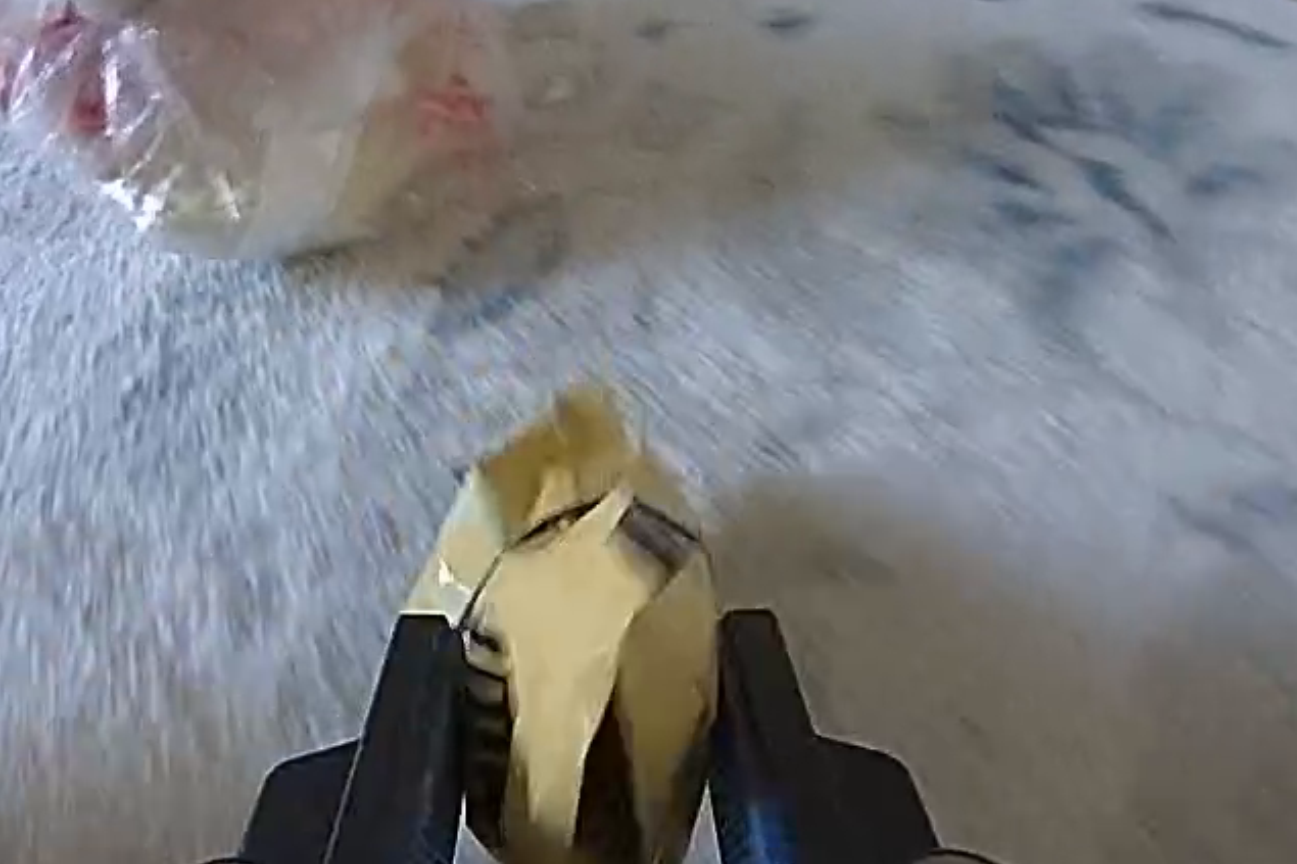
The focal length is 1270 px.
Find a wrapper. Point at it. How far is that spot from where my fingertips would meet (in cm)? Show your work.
Where the fingertips would meet: at (579, 677), depth ≈ 12.9 cm
Wrapper: at (572, 566), depth ≈ 10.9 cm
Forward = object depth - fingertip depth = 10.9 - 12.9 = -2.0 cm
Right of the fingertips ≈ -0.1 cm
Down from the fingertips ≈ -1.6 cm
Straight-line distance = √(forward² + right² + down²) = √((-2.0)² + (-0.1)² + (-1.6)²) = 2.6 cm
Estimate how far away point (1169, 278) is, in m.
0.179
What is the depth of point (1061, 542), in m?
0.153
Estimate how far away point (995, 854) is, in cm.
12.9
